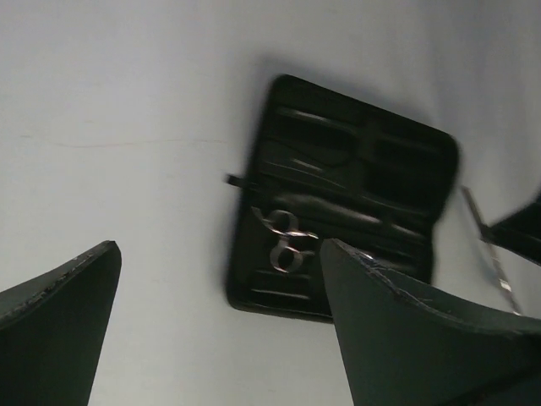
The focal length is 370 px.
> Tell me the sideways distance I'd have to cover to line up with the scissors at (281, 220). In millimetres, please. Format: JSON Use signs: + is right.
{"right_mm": 55}
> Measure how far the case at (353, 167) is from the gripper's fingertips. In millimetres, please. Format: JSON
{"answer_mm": 242}
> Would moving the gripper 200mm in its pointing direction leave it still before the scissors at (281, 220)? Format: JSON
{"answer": false}
